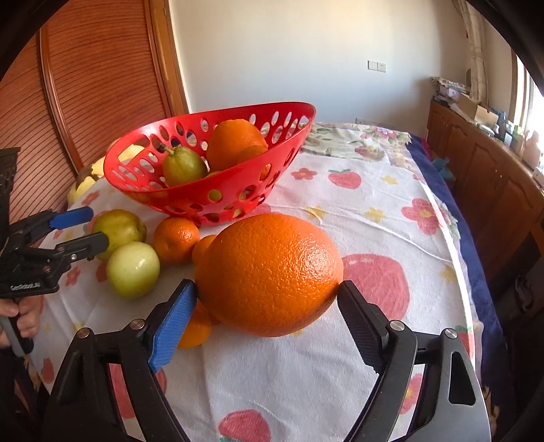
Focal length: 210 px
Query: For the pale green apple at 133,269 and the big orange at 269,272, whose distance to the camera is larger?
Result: The pale green apple is farther.
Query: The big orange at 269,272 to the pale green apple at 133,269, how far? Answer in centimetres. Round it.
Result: It's about 12 centimetres.
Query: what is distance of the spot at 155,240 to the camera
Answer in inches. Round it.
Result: The spot at 155,240 sits about 7 inches away.
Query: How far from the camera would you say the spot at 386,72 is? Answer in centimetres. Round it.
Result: Roughly 126 centimetres from the viewpoint.
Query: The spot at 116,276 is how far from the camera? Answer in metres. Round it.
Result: Close to 0.14 metres.
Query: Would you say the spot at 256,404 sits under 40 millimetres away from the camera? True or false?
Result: false
